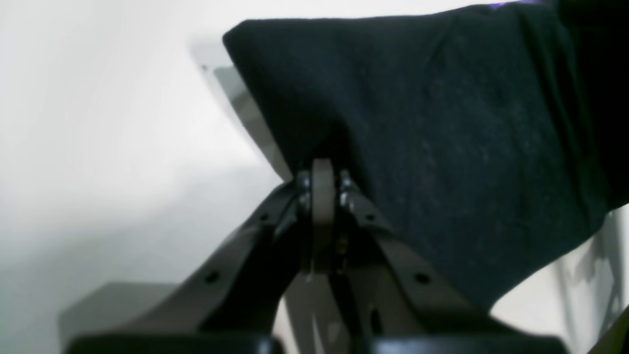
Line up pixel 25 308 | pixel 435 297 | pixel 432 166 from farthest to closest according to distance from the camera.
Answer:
pixel 432 166 → pixel 25 308 → pixel 435 297

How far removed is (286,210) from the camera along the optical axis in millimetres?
90

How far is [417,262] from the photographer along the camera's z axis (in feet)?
0.22

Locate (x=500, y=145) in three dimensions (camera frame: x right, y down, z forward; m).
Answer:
(0.134, -0.025, 0.196)

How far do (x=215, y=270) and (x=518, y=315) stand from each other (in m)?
0.24

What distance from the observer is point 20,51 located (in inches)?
3.94

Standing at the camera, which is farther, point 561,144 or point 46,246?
point 561,144

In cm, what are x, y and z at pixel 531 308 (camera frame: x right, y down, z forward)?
(16.7, 10.2, 20.8)

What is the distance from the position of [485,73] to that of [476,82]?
12mm

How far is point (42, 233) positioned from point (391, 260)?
0.417ft

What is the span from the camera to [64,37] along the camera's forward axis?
0.10 metres

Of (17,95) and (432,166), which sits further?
(432,166)

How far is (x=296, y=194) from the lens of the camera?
0.320 feet

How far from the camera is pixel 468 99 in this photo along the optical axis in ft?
0.62

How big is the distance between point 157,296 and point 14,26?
11.9 centimetres

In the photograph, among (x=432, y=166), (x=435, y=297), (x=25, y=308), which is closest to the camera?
(x=435, y=297)

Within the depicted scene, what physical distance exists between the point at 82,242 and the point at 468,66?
24.1 cm

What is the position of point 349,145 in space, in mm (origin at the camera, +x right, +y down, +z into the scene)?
(14, -17, 129)

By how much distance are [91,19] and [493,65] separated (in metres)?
0.24

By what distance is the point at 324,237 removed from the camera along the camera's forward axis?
0.10m

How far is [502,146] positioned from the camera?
0.643 ft

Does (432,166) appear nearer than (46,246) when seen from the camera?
No

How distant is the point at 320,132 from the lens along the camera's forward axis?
12.6 centimetres
